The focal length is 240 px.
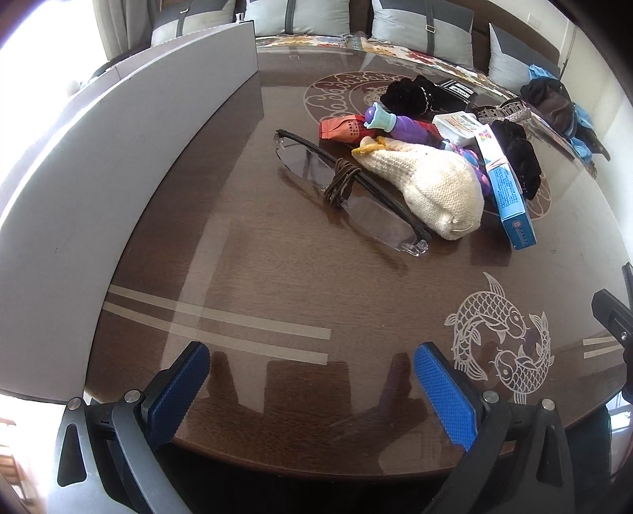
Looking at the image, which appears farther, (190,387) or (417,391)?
(417,391)

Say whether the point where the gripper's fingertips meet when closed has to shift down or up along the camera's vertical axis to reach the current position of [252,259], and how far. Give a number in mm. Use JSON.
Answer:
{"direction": "up", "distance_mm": 44}

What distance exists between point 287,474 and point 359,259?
5.05 inches

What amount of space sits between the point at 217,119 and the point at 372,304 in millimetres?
253

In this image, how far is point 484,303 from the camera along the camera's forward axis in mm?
131

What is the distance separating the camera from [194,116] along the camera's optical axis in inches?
7.51

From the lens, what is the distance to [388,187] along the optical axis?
0.557 feet

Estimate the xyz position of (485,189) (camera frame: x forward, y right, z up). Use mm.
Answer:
(159, 151, 73)

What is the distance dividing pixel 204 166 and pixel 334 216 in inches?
4.84

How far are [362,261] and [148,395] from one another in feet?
0.421

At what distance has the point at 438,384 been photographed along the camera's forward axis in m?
0.082

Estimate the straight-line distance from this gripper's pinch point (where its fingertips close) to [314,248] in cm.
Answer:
5.3

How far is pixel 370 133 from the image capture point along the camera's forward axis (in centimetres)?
17.0

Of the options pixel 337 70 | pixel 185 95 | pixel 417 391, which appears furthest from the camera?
pixel 337 70

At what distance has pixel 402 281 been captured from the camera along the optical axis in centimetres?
13.8

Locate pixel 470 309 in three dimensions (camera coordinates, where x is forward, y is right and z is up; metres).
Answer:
(0.129, 0.102, -0.022)

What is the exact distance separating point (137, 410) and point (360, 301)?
0.118 meters

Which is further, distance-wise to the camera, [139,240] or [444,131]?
[444,131]

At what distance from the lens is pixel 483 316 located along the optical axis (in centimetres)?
12.7

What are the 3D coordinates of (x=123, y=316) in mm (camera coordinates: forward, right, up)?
(126, -124, -28)

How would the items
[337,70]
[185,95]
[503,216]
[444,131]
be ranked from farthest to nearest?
1. [337,70]
2. [444,131]
3. [185,95]
4. [503,216]

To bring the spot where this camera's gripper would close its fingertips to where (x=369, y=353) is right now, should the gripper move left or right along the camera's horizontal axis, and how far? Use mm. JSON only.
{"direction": "right", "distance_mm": 32}

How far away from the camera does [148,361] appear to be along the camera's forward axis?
115 millimetres

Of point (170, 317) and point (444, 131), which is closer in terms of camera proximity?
point (170, 317)

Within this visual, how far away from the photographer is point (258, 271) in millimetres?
140

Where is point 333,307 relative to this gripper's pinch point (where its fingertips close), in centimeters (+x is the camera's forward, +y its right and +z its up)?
(0.0, 1.3, 1.7)

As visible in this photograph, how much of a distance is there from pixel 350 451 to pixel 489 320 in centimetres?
11.7
